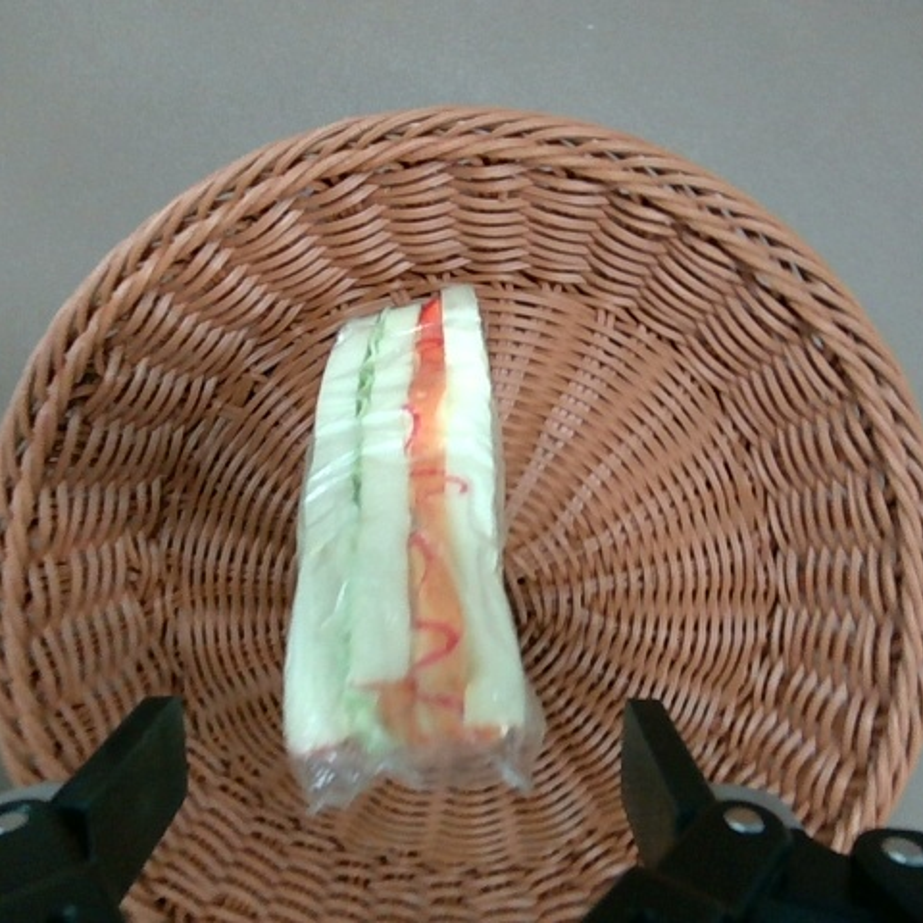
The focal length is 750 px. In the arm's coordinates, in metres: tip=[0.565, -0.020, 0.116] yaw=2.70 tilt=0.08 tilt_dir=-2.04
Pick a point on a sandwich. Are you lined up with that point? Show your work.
Sandwich: at (406, 558)
Spot straight below the gripper: (409, 710)
Offset right in the image ~ -0.001 m
Offset up in the image ~ 0.033 m
Image right, in the arm's axes = (cos(yaw), sin(yaw)) = (cos(2.70), sin(2.70)) = (-0.904, 0.427)
Image up, in the arm's axes = (-sin(yaw), cos(yaw)) = (-0.427, -0.904)
Move = offset right * image right + offset up * image up = -0.001 * (-0.904, 0.427) + 0.033 * (-0.427, -0.904) = (-0.013, -0.030) m
Goal = tip + move = (0.565, -0.020) + (-0.013, -0.030) = (0.552, -0.050) m
Distance to move = sqrt((-0.013)**2 + (-0.030)**2) = 0.033 m
Lined up (within 0.02 m)? 0.033 >= 0.02, so no
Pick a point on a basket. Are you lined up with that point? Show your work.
Basket: at (748, 481)
Spot straight below the gripper: (409, 710)
Offset right in the image ~ 0.113 m
Offset up in the image ~ 0.039 m
Image right, in the arm's axes = (cos(yaw), sin(yaw)) = (cos(2.70), sin(2.70)) = (-0.904, 0.427)
Image up, in the arm's axes = (-sin(yaw), cos(yaw)) = (-0.427, -0.904)
Move = offset right * image right + offset up * image up = 0.113 * (-0.904, 0.427) + 0.039 * (-0.427, -0.904) = (-0.119, 0.013) m
Goal = tip + move = (0.565, -0.020) + (-0.119, 0.013) = (0.446, -0.007) m
Distance to move = sqrt((-0.119)**2 + 0.013**2) = 0.120 m
Lined up (within 0.02 m)? 0.120 >= 0.02, so no
